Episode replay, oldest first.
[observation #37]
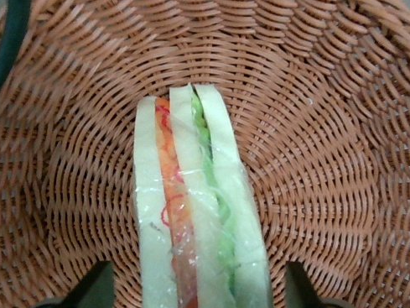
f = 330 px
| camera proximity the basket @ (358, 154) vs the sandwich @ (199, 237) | sandwich |
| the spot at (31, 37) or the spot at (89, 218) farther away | spot at (89, 218) |
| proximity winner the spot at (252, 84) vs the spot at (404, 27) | spot at (404, 27) |
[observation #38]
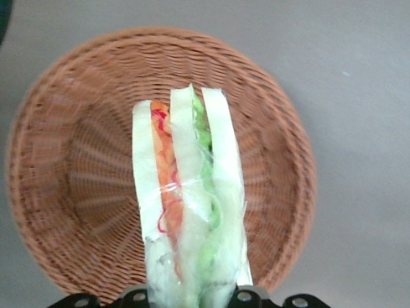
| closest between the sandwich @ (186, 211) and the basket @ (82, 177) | sandwich |
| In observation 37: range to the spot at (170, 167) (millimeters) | 149 |
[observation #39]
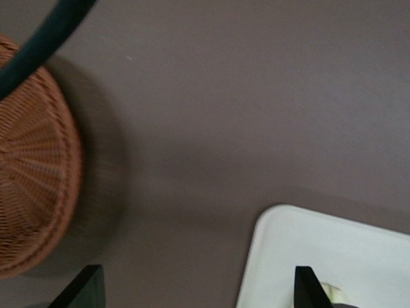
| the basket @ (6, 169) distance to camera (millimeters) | 426 |
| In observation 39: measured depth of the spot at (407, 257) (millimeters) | 329 |
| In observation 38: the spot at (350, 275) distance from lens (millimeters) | 352 |
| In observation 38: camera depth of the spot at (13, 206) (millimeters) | 326 |
